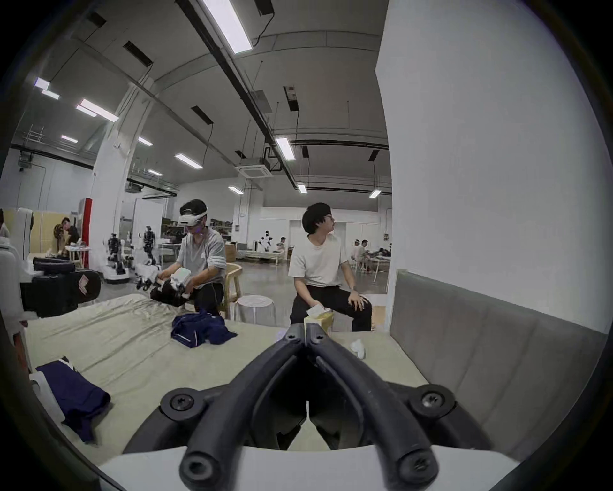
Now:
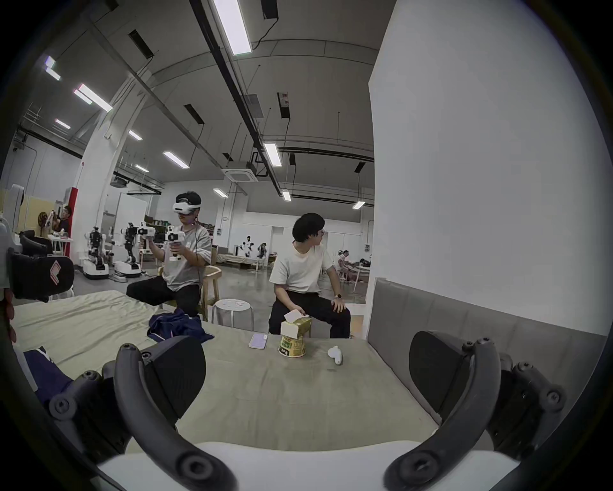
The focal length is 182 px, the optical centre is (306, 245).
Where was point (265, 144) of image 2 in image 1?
[277, 138]
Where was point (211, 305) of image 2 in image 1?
[233, 302]
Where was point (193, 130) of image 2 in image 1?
[203, 131]
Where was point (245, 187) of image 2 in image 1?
[259, 183]
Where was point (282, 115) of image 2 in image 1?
[291, 108]
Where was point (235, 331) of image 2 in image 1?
[258, 327]
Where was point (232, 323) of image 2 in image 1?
[255, 320]
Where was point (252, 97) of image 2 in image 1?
[258, 93]
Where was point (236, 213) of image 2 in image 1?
[253, 208]
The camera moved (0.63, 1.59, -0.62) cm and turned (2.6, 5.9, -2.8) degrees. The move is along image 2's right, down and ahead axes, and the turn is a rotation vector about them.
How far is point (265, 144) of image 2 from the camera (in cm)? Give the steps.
Same point in image 1: (277, 138)
Lens distortion: too large to triangulate
Depth by eye ≈ 387.2 cm
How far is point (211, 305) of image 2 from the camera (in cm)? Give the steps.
Same point in image 1: (233, 302)
Lens distortion: too large to triangulate
Depth by eye ≈ 142.1 cm
